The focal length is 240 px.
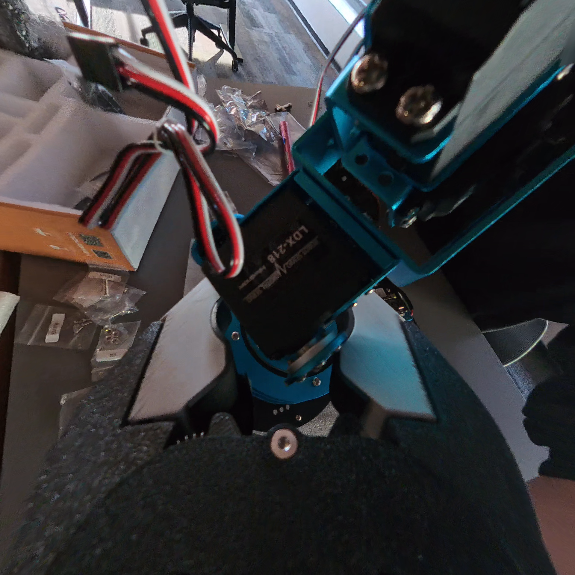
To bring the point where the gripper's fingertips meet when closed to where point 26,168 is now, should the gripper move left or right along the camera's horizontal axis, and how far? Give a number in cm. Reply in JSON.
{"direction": "left", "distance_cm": 26.6}

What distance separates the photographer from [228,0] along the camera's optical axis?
5.223 ft

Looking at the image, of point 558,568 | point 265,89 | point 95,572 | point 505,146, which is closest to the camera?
point 95,572

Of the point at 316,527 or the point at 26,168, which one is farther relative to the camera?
the point at 26,168

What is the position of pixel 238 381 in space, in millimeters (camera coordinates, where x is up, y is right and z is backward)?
(-66, -34, -169)

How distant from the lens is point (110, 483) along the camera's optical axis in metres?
0.049

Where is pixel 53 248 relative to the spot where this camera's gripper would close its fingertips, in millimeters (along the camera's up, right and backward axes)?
(27, -247, -102)

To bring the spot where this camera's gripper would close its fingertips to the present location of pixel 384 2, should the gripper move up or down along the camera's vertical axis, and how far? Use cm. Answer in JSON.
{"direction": "up", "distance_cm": 3.8}

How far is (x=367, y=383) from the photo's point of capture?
0.224 feet

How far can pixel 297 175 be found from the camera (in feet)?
0.265

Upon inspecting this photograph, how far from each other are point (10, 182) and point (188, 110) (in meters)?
0.304

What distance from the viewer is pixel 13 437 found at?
205 millimetres

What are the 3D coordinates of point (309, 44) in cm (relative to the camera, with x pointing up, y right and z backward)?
(249.1, 22.5, -247.0)

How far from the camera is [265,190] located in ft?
1.342

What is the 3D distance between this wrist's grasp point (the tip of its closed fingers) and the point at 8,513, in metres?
0.287

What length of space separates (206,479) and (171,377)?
1.24 inches

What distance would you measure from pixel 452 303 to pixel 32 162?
0.579m

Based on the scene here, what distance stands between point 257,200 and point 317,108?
0.314 metres

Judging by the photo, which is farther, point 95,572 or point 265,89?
point 265,89

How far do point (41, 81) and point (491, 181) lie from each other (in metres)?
0.519

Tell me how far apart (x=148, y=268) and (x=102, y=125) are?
0.642ft

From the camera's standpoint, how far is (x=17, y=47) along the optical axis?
0.315 meters

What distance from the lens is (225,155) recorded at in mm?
424

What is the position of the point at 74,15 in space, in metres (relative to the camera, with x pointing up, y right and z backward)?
(1.920, -1.502, -1.700)

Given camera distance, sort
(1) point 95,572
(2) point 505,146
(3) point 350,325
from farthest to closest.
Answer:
(3) point 350,325 → (2) point 505,146 → (1) point 95,572

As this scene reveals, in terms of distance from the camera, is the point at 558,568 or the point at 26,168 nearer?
the point at 558,568

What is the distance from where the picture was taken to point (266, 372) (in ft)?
0.550
